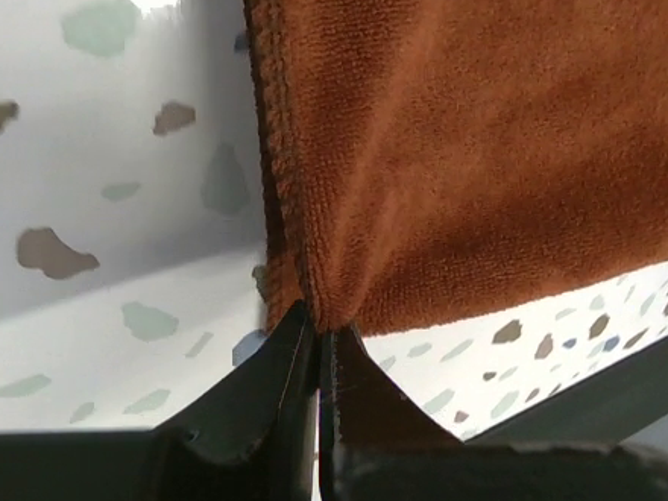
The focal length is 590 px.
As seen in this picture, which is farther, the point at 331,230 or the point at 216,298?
the point at 216,298

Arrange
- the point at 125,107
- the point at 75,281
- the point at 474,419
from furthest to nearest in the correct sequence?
1. the point at 474,419
2. the point at 75,281
3. the point at 125,107

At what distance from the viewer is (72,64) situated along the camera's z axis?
0.116 metres

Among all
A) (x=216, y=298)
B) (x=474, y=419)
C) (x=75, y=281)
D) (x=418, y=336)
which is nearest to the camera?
(x=75, y=281)

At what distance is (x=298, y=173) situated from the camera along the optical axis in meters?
0.136

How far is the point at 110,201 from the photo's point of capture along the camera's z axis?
0.139 m

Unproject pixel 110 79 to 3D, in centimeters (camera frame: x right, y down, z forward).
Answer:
(-4.6, -3.5, 12.1)

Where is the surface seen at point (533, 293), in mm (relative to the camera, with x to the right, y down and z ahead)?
(65, 14, 190)

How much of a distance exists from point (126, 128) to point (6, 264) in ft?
0.139

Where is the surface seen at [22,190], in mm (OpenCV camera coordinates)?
(-67, -13, 127)

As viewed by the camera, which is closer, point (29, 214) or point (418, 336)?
point (29, 214)

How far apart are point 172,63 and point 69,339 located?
79mm

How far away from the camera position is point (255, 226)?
0.164 m

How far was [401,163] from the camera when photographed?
0.506 ft

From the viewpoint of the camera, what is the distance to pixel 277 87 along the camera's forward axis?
0.423 ft

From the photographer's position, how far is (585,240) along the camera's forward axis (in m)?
0.188

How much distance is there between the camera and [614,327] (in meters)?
0.329

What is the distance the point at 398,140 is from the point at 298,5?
44mm

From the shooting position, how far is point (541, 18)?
153 millimetres

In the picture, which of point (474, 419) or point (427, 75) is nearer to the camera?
point (427, 75)

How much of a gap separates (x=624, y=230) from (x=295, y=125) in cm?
12.3

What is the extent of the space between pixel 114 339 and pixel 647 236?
17.2 centimetres

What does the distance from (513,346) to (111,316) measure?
19.2cm
